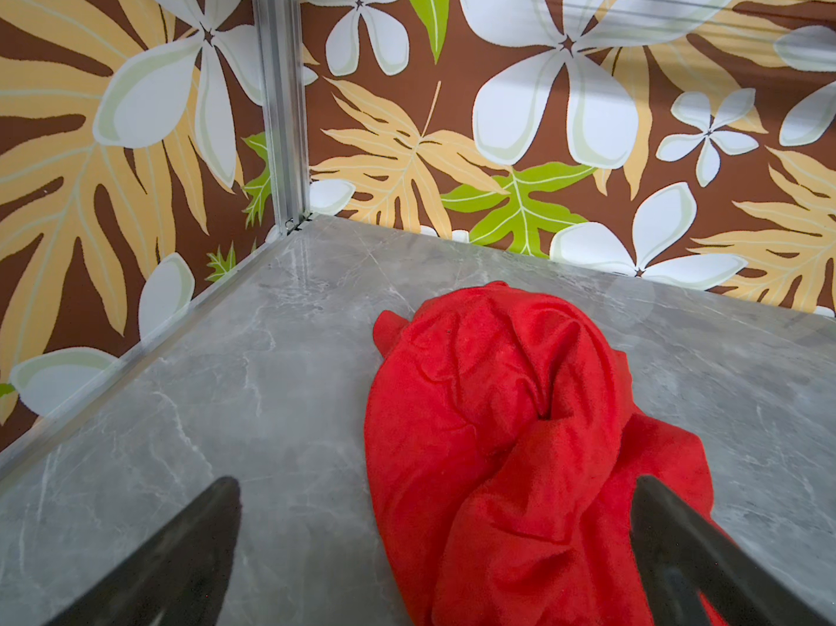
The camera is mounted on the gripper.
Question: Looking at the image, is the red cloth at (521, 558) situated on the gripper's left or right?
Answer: right

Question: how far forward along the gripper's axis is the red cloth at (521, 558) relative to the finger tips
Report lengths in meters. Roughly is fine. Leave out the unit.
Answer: 0.03

